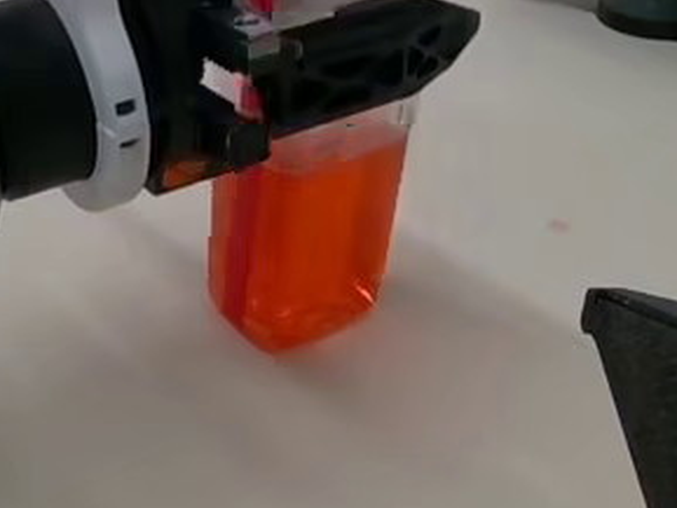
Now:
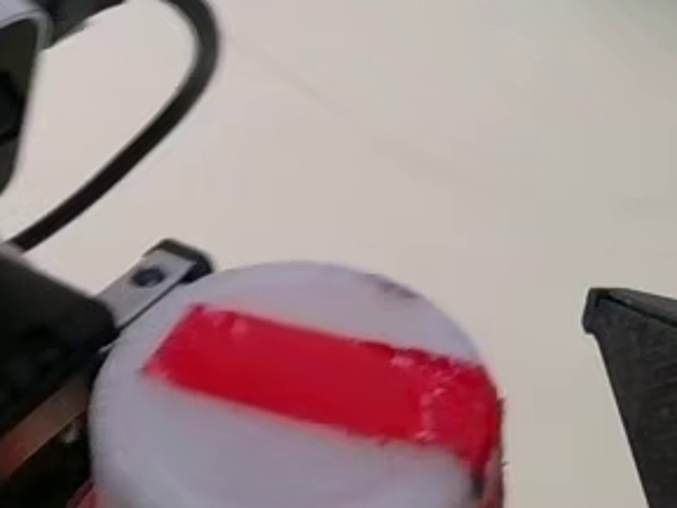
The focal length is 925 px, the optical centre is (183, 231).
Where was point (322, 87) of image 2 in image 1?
hidden
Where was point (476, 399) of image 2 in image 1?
moved
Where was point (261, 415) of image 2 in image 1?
moved
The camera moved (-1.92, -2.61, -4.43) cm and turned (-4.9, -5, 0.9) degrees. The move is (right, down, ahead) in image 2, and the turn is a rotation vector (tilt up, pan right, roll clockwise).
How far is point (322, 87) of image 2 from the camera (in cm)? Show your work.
In image 1: hidden, so can't triangulate
Estimated depth ≈ 51.1 cm
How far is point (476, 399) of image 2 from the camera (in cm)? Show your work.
In image 1: it moved, so can't triangulate
Estimated depth ≈ 9.4 cm
